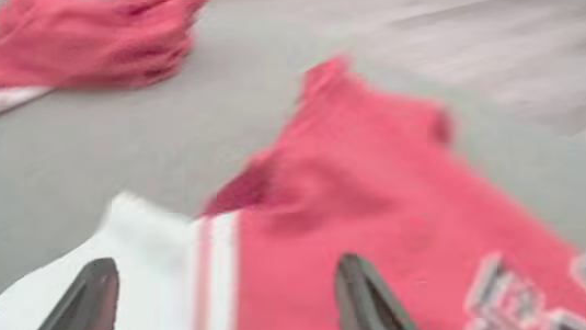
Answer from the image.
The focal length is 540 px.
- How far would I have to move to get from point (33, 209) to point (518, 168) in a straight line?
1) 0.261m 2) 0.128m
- 1
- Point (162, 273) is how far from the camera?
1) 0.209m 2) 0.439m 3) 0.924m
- 1
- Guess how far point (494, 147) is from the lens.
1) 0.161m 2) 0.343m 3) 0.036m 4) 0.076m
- 2
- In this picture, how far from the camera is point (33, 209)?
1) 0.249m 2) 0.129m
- 1
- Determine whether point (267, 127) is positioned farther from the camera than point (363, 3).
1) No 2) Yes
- 1
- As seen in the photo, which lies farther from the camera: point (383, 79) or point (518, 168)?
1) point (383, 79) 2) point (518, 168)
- 1
